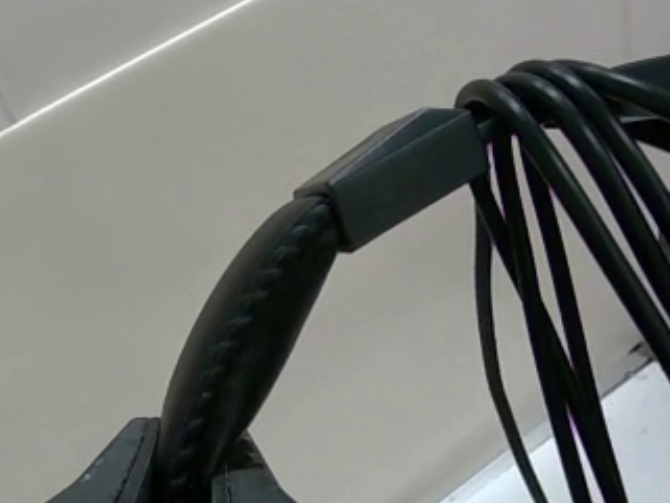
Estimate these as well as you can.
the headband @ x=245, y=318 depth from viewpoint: 11.3 centimeters
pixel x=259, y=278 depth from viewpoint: 11.4 centimeters
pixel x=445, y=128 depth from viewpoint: 12.3 centimeters
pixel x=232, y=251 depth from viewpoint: 63.3 centimeters
